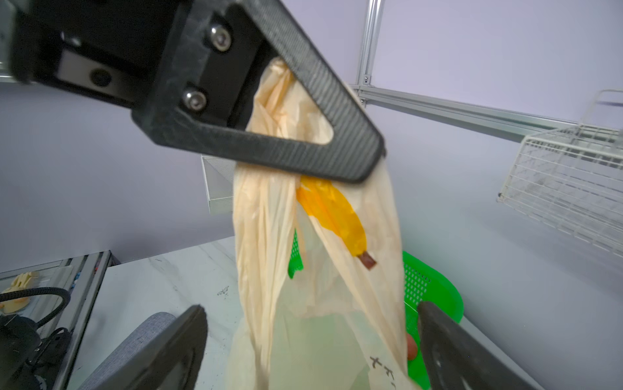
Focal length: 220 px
closer one? pixel column 475, row 162 / the bag at column 267, row 252
A. the bag at column 267, row 252 B. pixel column 475, row 162
A.
For this photo, is pixel column 134, row 318 or pixel column 176, row 374 closer to the camera?
A. pixel column 176, row 374 B. pixel column 134, row 318
A.
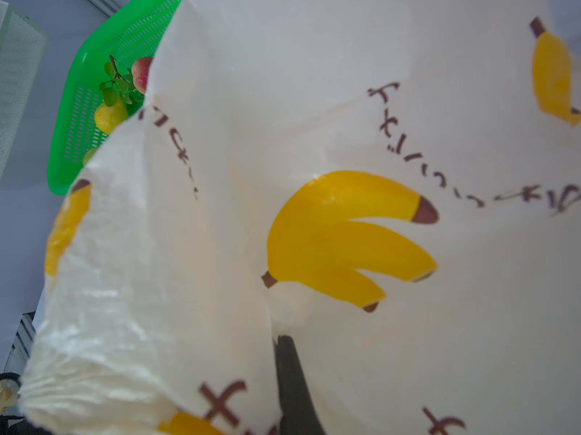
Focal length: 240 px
closer one? pixel column 5, row 30 / pixel column 37, row 220
A. pixel column 37, row 220 B. pixel column 5, row 30
B.
For this photo, is the green basket at column 96, row 57 or pixel column 35, row 186 closer to the camera?
A. the green basket at column 96, row 57 B. pixel column 35, row 186
A.
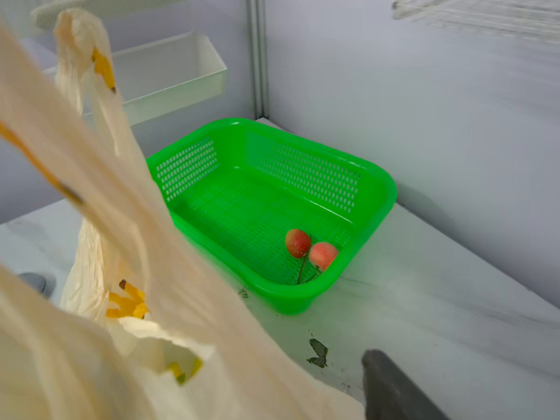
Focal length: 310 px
closer one? pixel column 481, row 123 / pixel column 293, row 207
A. pixel column 481, row 123 B. pixel column 293, row 207
A.
For this photo, is the green basket at column 307, row 175 or pixel column 553, row 322 closer to the camera?
A. pixel column 553, row 322 B. the green basket at column 307, row 175
A.
